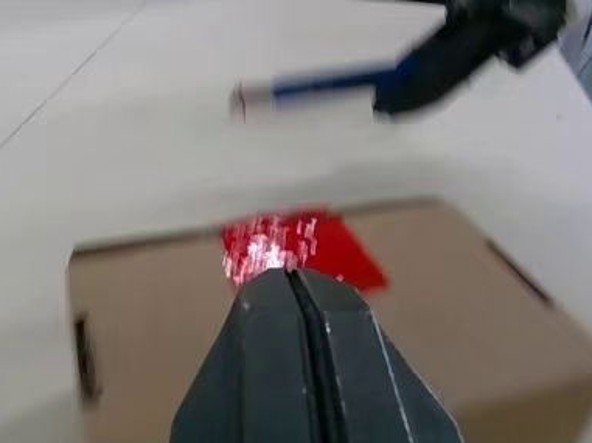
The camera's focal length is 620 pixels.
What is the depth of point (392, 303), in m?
0.198
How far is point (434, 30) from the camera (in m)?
0.321
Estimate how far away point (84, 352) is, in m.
0.177
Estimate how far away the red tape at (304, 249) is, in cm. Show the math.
Actual span ≈ 5.3 cm
Edges: (222, 246), (371, 253)
Apparent span = √((371 - 222)² + (253 - 246)²) = 149 px
Distance from the camera = focal length × actual span / apparent span = 620 × 5.3 / 149 = 22.1 cm
